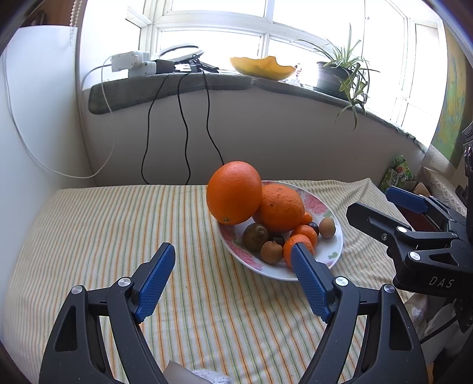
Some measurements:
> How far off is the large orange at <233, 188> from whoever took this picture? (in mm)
~184 mm
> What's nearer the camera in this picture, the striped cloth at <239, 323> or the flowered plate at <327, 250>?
the striped cloth
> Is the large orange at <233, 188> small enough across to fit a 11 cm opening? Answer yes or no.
yes
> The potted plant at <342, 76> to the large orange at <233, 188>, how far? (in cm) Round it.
~48 cm
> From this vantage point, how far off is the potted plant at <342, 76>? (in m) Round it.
~0.36 m
